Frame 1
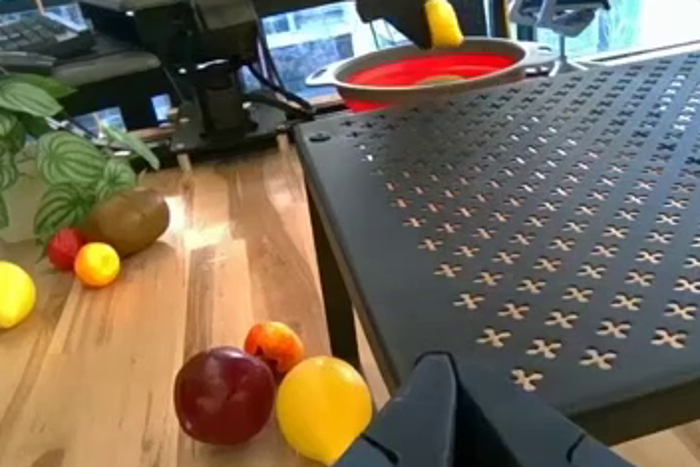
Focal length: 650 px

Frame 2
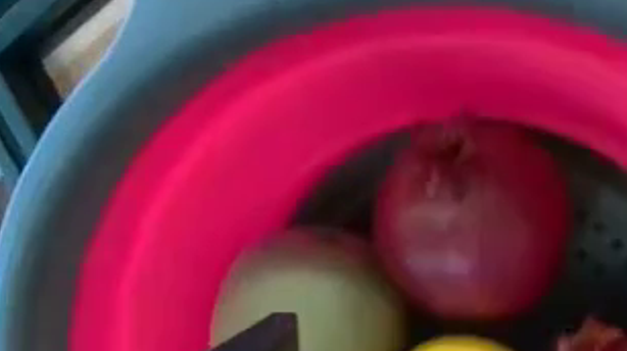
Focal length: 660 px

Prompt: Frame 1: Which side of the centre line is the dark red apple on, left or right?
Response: left

